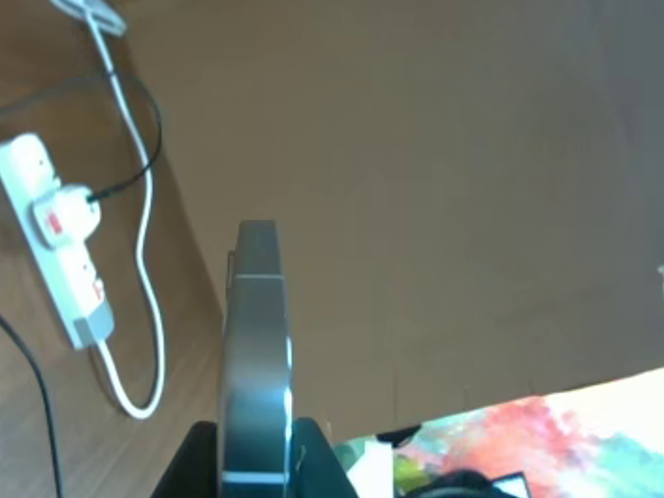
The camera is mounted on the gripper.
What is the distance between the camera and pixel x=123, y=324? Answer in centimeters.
64.9 cm
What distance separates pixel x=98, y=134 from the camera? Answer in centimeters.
70.9 cm
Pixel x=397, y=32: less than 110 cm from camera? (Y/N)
Y
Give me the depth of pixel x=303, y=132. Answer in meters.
0.898 m
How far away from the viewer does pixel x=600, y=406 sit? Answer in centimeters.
248.4 cm
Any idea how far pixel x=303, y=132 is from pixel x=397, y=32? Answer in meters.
0.189 m
